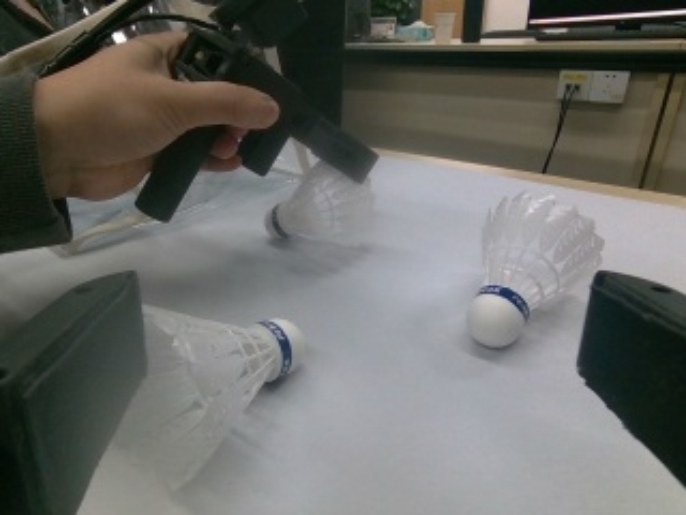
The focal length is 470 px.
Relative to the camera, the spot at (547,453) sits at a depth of 17.1 cm.
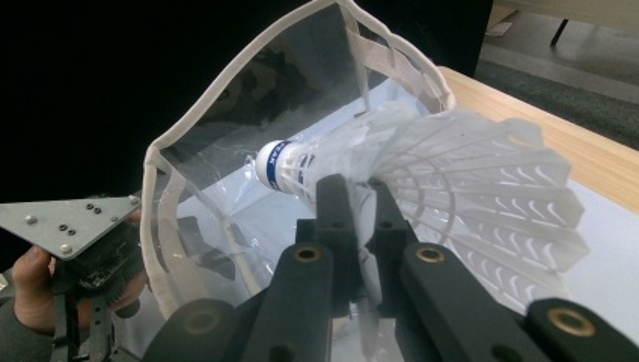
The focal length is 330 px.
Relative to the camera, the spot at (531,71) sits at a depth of 152.5 cm.
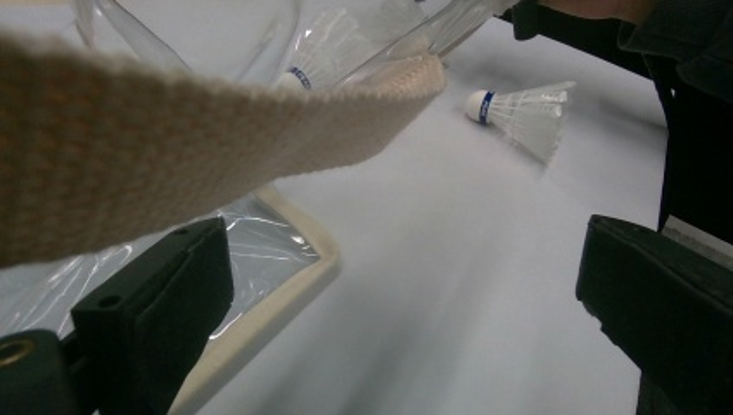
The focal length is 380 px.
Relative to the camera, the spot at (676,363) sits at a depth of 6.5 cm.
